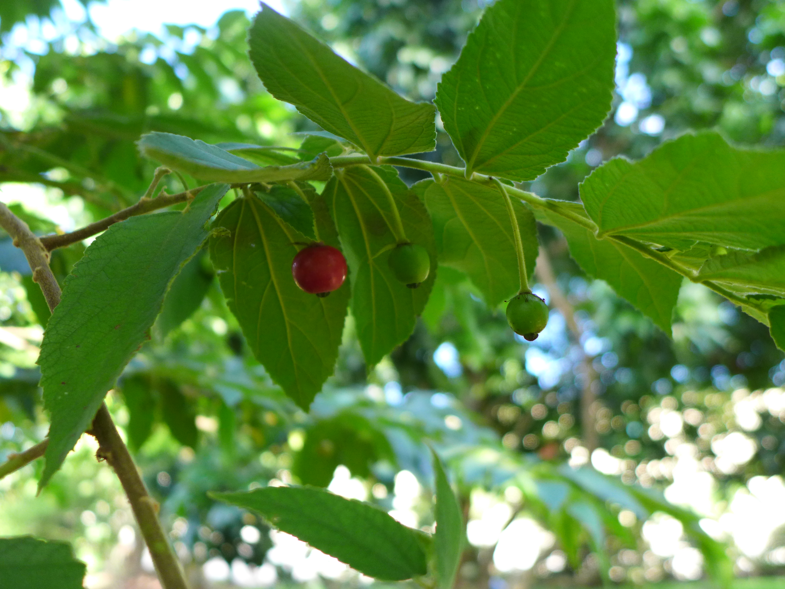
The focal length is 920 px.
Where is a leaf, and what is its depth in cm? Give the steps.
Location: (111, 312)
Endpoints: (40, 484), (212, 185)
Span in the image = √((212 − 40)² + (484 − 185)²) = 345 px
True span ≈ 7.0 cm
Distance from the camera = focal length × true span / span in the image = 920 × 7.0 / 345 = 18.7 cm
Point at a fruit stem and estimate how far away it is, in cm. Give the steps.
Location: (515, 237)
Endpoints: (498, 178), (528, 291)
Span in the image = √((528 − 498)² + (291 − 178)²) = 117 px
True span ≈ 2.8 cm
Distance from the camera = focal length × true span / span in the image = 920 × 2.8 / 117 = 22.0 cm
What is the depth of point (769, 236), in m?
0.18
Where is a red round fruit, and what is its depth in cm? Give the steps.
Location: (319, 269)
Endpoints: (292, 270), (345, 268)
Span in the image = √((345 − 292)² + (270 − 268)²) = 53 px
True span ≈ 1.3 cm
Distance from the camera = focal length × true span / span in the image = 920 × 1.3 / 53 = 22.6 cm
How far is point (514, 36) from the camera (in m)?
0.19
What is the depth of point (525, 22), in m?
0.18
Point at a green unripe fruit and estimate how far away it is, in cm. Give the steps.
Location: (527, 315)
Endpoints: (523, 293), (532, 341)
Span in the image = √((532 − 523)² + (341 − 293)²) = 49 px
True span ≈ 1.2 cm
Distance from the camera = focal length × true span / span in the image = 920 × 1.2 / 49 = 22.5 cm
